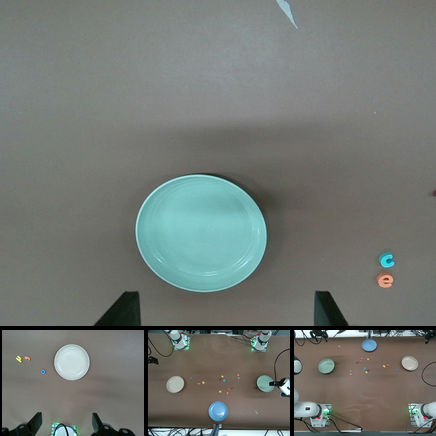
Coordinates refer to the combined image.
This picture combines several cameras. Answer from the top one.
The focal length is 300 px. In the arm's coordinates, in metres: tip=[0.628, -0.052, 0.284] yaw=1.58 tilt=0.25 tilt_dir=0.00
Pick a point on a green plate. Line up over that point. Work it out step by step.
Green plate: at (201, 232)
Where the gripper would land: (239, 162)
Gap right in the image ≈ -0.064 m
Gap up in the image ≈ -0.111 m
Image right, in the arm's axes = (cos(yaw), sin(yaw)) = (cos(1.58), sin(1.58)) = (-0.009, 1.000)
Image up, in the arm's axes = (-sin(yaw), cos(yaw)) = (-1.000, -0.009)
Move = gap right × image right + gap up × image up = -0.064 × (-0.009, 1.000) + (-0.111) × (-1.000, -0.009) = (0.112, -0.063) m
Goal = tip + move = (0.628, -0.052) + (0.112, -0.063) = (0.740, -0.115) m
Distance to move = √(0.112² + (-0.063)²) = 0.129 m
Lined up to begin with (within 0.02 m)? 0.129 ≥ 0.02, so no
